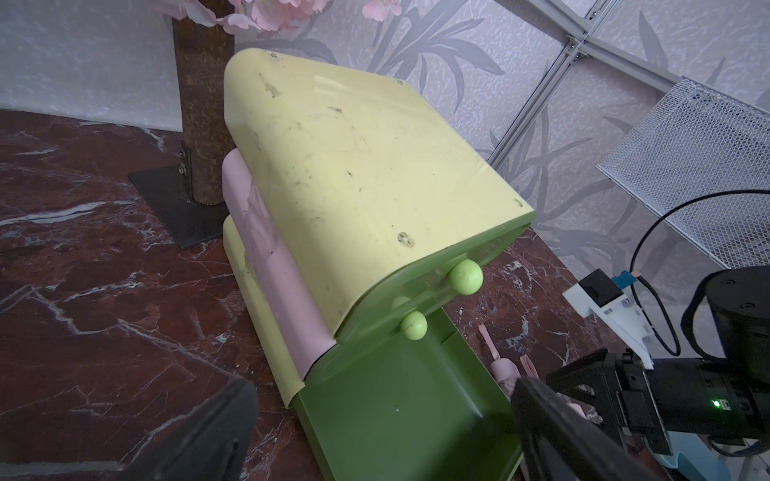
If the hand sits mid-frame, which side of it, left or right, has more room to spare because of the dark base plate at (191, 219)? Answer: Right
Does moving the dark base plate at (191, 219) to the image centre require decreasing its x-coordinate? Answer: No
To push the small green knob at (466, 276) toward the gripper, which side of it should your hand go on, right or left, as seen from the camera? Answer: Right
